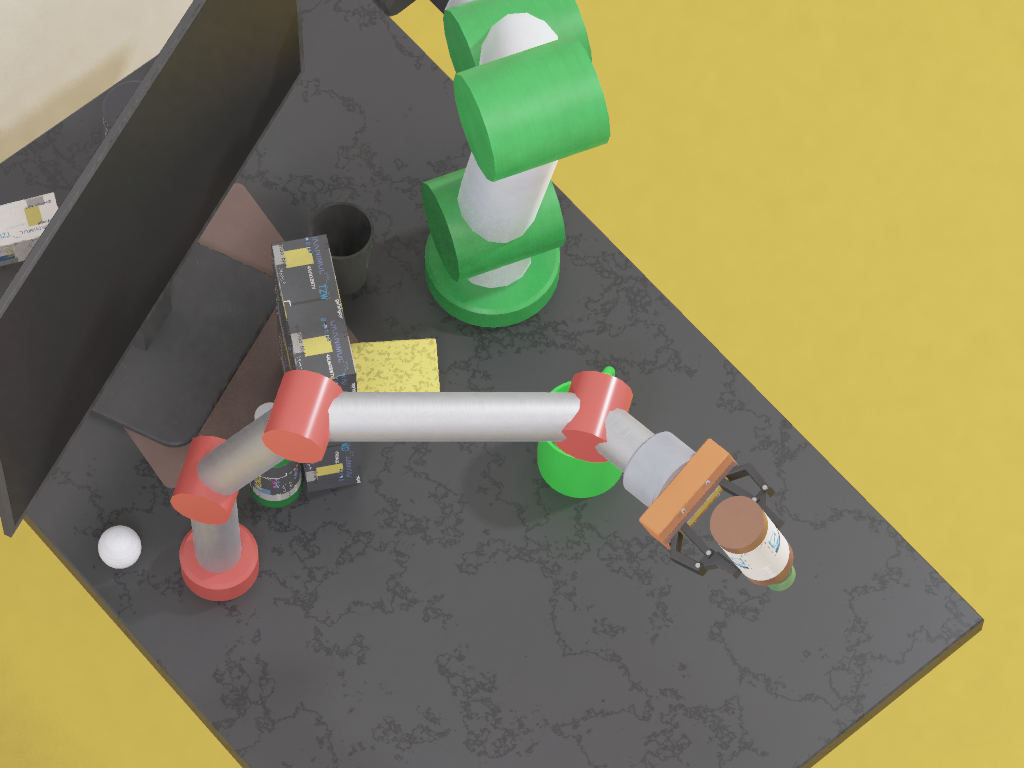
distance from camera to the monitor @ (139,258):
4.1 meters
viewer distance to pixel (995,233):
5.4 meters
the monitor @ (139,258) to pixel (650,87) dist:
1.5 meters
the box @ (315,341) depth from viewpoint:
4.0 meters
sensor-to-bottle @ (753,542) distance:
3.7 meters
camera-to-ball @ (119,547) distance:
4.1 meters
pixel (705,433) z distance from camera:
4.2 meters
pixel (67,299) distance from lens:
3.9 meters
